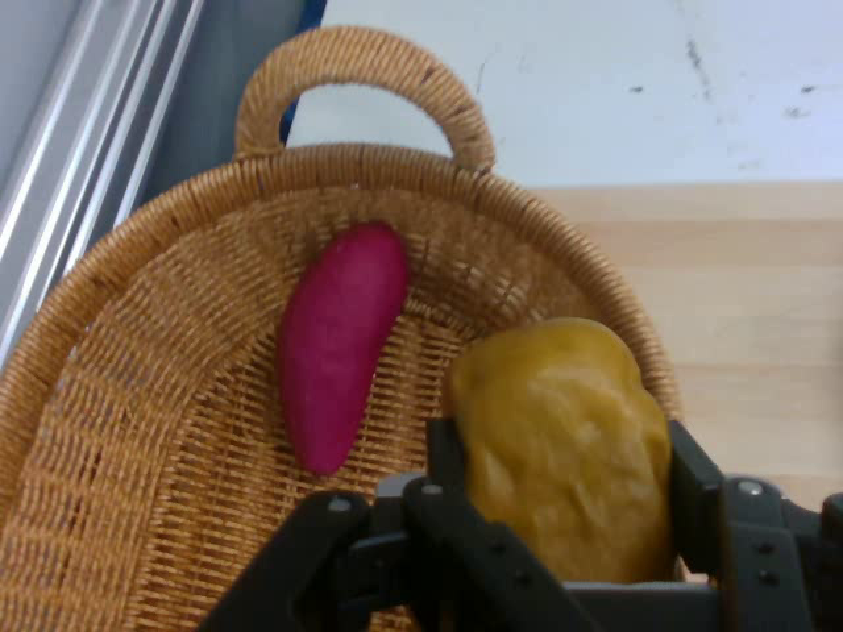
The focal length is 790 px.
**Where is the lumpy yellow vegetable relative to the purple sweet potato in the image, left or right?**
Right

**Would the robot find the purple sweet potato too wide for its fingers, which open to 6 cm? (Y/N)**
N

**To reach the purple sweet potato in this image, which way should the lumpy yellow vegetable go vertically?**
Up

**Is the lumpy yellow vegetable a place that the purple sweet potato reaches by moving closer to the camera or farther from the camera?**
Closer

